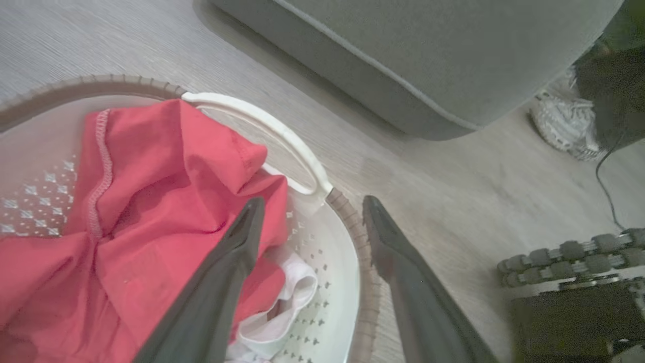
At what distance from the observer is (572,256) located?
11.63 inches

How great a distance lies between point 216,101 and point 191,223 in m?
0.093

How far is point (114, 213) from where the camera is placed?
0.176 metres

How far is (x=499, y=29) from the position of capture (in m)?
0.265

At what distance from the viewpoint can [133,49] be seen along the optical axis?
1.249 feet

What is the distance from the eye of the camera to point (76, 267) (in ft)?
0.511

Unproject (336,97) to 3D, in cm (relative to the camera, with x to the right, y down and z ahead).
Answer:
(3.3, -15.7, 50.6)

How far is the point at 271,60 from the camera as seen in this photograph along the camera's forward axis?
486mm

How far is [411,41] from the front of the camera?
30.5 centimetres

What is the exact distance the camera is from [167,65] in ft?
1.279

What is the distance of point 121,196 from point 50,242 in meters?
0.051

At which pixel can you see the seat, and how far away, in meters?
(428,50), 0.304 meters

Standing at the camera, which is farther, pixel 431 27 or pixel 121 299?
pixel 431 27

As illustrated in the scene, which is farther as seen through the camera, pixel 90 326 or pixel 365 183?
pixel 365 183

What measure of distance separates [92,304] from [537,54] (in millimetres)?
472

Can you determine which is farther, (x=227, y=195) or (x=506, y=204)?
(x=506, y=204)

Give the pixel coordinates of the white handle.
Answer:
(262,121)

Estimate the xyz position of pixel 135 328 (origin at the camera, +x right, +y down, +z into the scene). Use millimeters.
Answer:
(-121, 102, 156)

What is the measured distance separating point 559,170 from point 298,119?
87.3 centimetres
